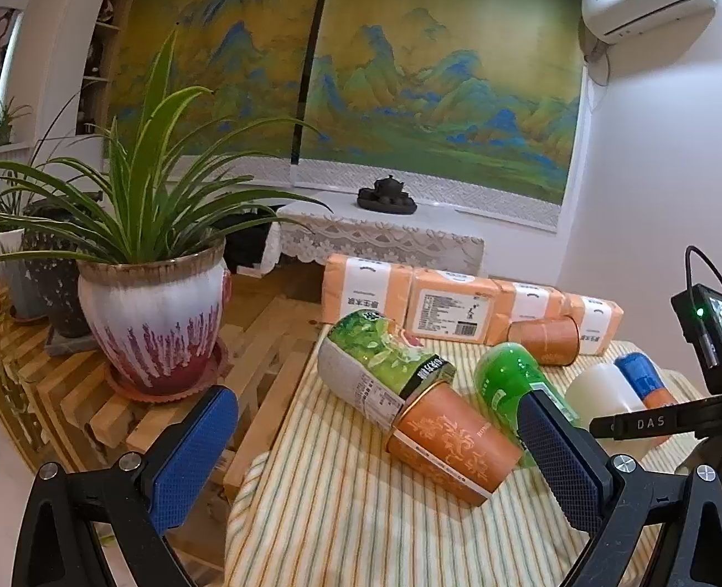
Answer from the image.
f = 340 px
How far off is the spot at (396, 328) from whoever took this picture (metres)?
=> roughly 0.290 m
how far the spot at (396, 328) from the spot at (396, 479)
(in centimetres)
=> roughly 12.7 cm
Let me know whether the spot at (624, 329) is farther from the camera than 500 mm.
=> yes
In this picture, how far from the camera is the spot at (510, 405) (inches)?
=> roughly 10.6 in
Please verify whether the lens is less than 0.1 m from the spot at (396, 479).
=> no
